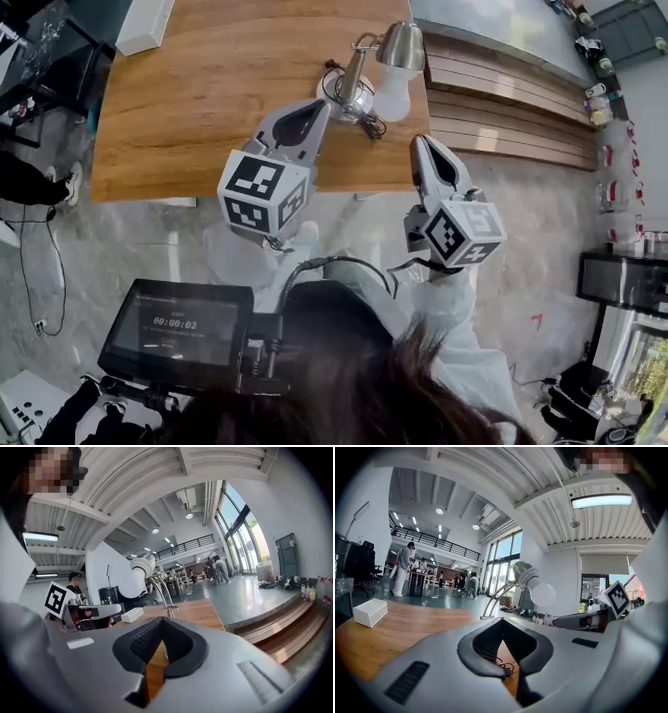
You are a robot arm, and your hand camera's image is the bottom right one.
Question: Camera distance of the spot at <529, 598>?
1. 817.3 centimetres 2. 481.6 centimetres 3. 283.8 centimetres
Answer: 3.

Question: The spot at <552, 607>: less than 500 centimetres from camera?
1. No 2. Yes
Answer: 2.

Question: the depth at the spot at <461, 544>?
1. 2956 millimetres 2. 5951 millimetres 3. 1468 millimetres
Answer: 2.

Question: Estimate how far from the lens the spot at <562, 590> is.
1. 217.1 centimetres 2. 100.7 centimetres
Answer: 1.

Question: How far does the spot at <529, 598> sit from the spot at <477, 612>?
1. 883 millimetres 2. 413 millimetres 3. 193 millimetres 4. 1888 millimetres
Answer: 4.

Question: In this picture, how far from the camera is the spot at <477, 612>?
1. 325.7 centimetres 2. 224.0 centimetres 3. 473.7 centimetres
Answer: 2.

